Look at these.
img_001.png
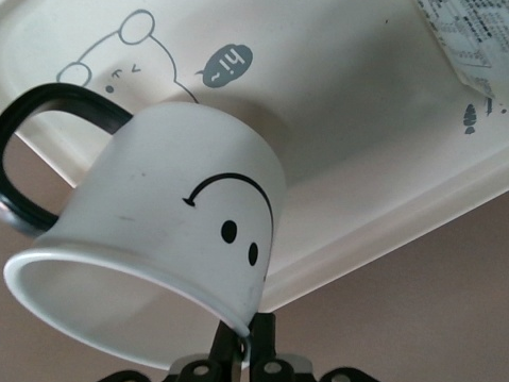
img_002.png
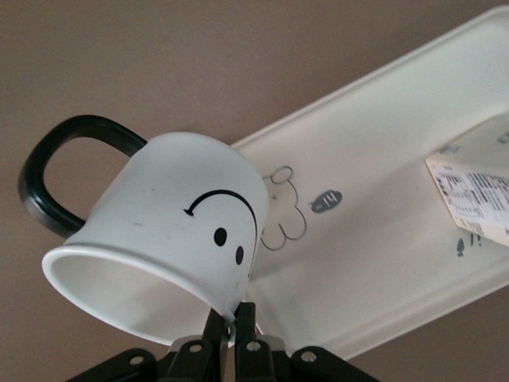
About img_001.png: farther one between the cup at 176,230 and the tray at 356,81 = tray
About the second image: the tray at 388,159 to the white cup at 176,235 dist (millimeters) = 211
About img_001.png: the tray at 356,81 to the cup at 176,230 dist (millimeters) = 126
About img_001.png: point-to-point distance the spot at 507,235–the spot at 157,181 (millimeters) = 222
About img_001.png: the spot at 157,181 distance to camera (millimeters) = 136
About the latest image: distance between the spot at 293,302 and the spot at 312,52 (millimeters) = 212
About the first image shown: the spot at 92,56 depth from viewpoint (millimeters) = 199
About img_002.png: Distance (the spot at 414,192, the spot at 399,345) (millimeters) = 147
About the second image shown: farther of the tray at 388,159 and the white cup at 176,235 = tray
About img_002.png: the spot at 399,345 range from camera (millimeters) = 307
